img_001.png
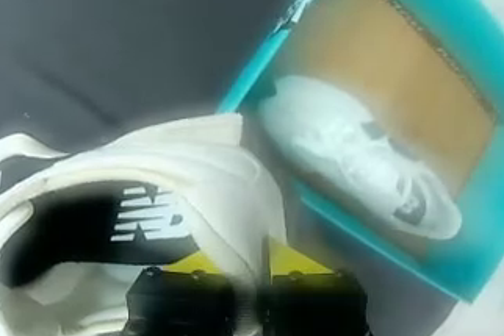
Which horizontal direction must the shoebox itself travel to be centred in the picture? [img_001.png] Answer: left
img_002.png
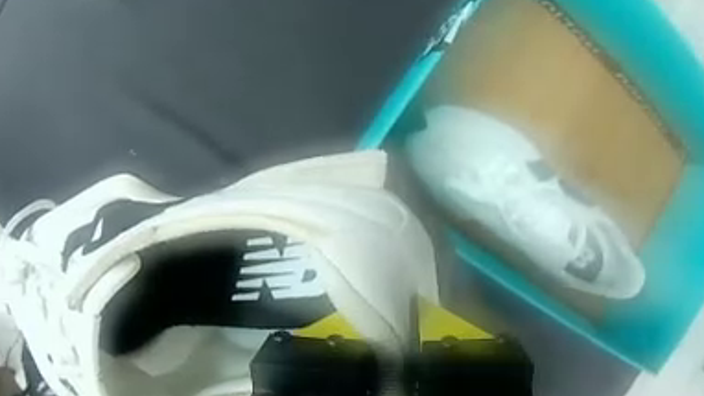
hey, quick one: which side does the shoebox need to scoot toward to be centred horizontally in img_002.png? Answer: left
